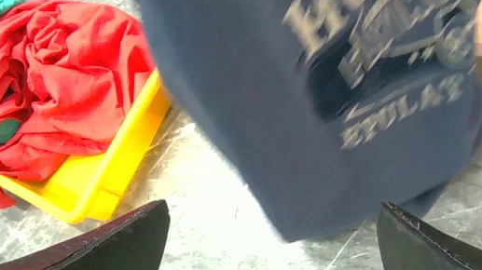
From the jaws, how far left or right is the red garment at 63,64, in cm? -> left by 28.0 cm
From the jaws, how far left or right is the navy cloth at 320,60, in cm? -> right by 2.6 cm
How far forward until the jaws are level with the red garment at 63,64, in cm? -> 31.6 cm
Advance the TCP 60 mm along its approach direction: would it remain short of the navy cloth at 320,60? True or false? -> true
